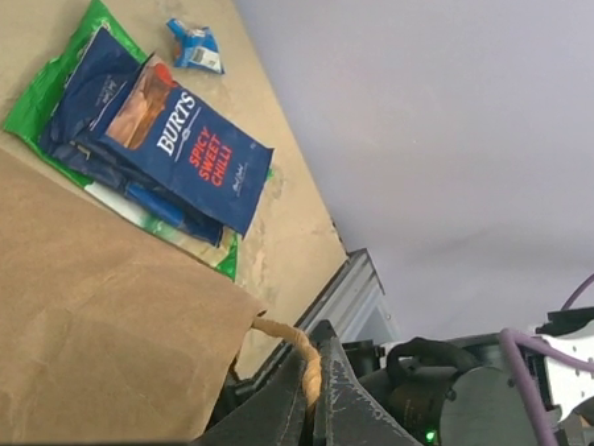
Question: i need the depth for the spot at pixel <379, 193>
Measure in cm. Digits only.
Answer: 87.8

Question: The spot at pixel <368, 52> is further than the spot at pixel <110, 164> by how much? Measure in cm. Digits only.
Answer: 25.7

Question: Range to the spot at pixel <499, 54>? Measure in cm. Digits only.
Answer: 69.8

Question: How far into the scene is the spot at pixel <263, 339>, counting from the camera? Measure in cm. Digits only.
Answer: 68.4

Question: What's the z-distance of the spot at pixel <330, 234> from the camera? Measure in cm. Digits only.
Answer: 88.5

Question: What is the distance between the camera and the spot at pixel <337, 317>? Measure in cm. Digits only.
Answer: 82.8

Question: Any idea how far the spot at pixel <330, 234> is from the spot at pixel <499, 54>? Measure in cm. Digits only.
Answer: 38.3

